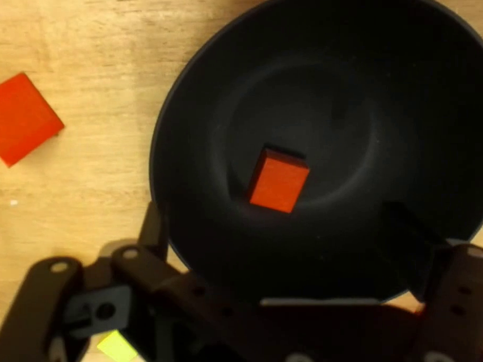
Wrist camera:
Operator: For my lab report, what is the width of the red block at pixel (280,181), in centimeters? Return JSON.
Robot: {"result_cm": 3.2}
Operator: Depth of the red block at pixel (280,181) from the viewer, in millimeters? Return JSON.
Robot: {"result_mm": 238}
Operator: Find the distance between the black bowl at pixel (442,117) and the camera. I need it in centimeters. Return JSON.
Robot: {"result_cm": 21.1}
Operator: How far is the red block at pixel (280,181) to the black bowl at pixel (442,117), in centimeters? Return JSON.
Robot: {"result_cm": 9.4}
